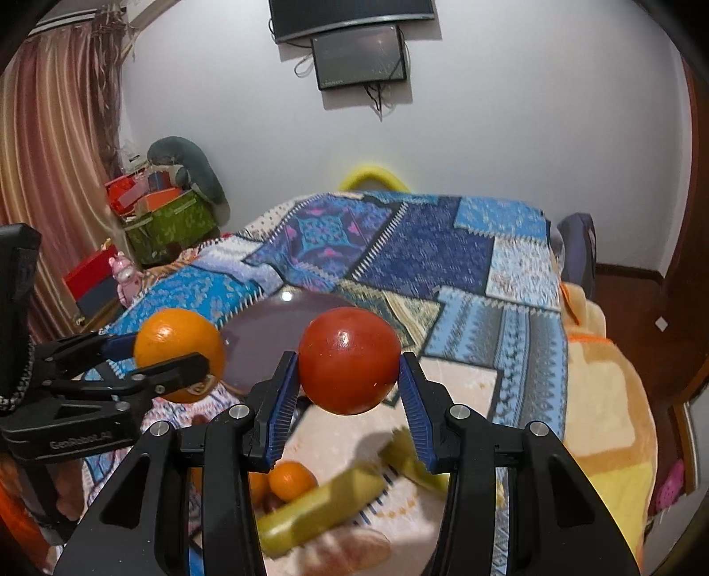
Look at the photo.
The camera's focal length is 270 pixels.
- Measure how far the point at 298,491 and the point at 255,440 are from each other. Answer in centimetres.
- 15 centimetres.
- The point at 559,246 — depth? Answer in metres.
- 0.52 metres.
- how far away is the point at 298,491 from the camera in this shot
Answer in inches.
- 7 inches.
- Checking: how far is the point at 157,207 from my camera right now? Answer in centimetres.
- 115 centimetres.
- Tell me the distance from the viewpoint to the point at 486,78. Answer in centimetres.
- 80 centimetres.
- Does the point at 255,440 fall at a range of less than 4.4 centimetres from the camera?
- No.
